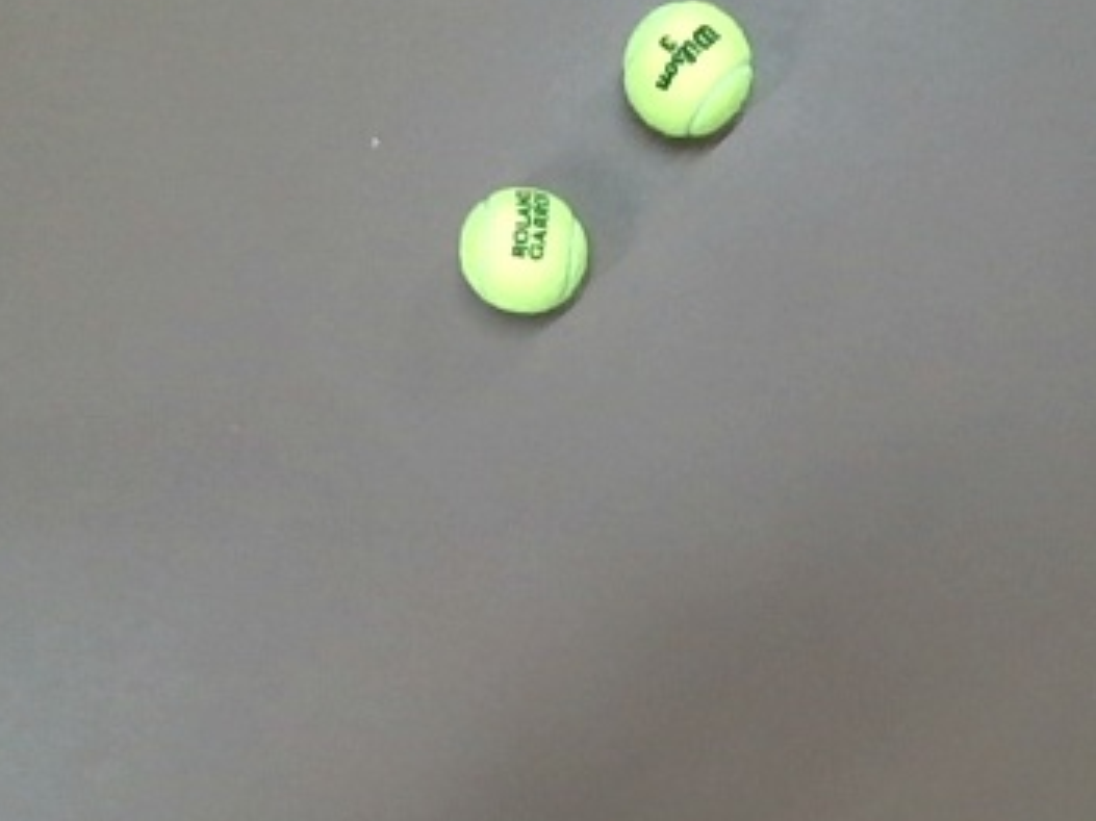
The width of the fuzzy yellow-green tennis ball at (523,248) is 0.068 metres.
